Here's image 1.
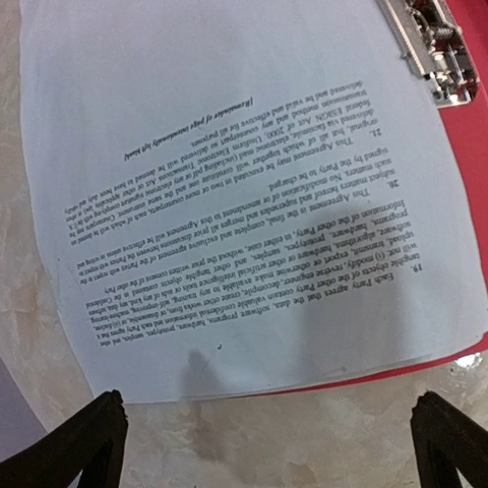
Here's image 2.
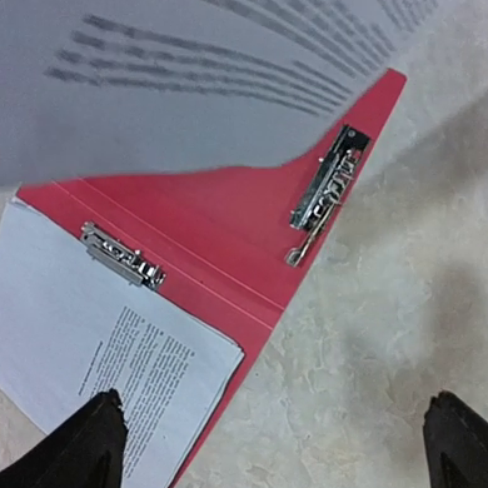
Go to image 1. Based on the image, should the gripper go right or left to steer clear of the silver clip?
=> Left.
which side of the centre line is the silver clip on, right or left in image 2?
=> Left.
